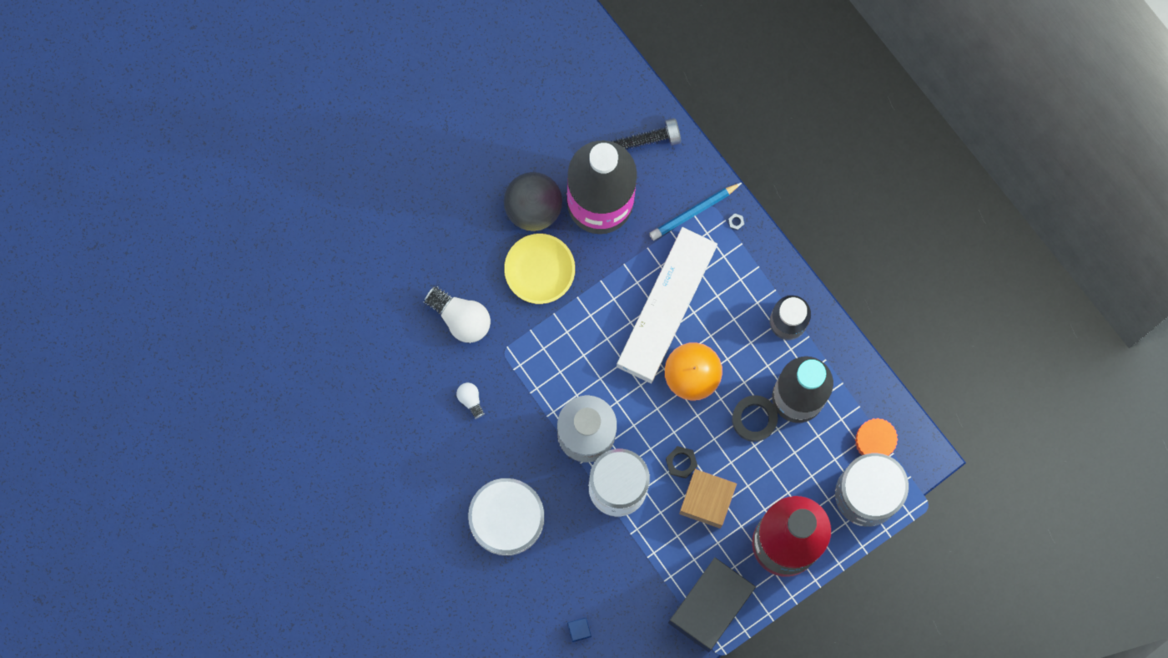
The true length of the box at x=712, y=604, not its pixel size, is nine centimetres.
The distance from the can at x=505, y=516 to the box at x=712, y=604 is twenty-five centimetres.
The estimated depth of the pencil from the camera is four hundred forty-six centimetres.
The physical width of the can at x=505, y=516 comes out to eight centimetres.
